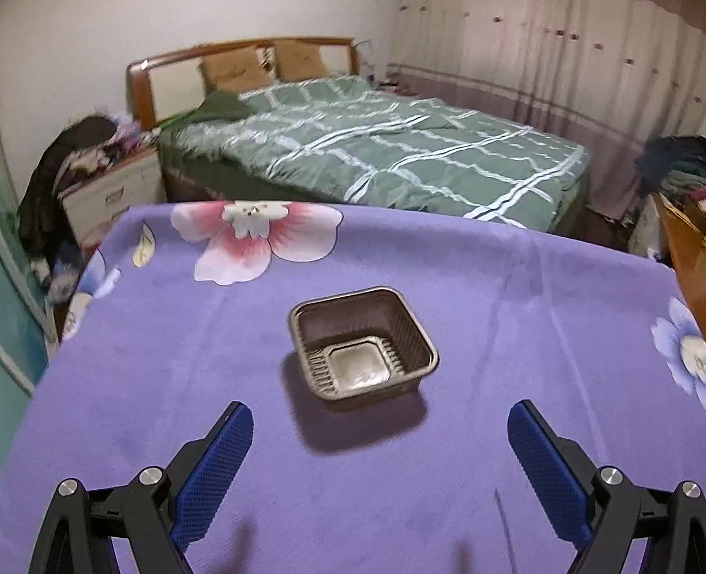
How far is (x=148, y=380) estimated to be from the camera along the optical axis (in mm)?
176

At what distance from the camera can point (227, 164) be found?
3.501 feet

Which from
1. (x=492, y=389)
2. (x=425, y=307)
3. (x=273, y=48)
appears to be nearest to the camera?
(x=492, y=389)

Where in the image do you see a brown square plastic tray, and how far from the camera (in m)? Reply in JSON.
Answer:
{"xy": [363, 349], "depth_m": 0.201}

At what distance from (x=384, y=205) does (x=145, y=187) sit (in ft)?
4.726

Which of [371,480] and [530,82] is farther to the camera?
[530,82]

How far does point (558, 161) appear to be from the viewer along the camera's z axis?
117.7 cm

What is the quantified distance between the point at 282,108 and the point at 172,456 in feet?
6.182

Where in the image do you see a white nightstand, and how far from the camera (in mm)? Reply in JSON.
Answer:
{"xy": [109, 194], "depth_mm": 1311}

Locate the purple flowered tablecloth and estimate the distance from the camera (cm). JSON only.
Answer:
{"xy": [325, 529], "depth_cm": 12.0}

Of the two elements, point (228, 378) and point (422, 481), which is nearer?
point (422, 481)

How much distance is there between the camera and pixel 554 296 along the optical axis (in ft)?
0.785

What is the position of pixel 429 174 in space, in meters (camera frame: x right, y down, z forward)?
(0.199, -0.303, 0.839)

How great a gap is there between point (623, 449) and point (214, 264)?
1.089ft

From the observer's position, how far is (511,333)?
212mm

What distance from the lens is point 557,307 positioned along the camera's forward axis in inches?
9.15

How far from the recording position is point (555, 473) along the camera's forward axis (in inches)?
2.50

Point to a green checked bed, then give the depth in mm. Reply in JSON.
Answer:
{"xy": [380, 140], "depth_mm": 1098}

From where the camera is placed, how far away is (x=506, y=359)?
19.6cm

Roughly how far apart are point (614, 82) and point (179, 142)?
298.6 cm

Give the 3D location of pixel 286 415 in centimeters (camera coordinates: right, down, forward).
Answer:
(-3.6, 6.8, 16.6)
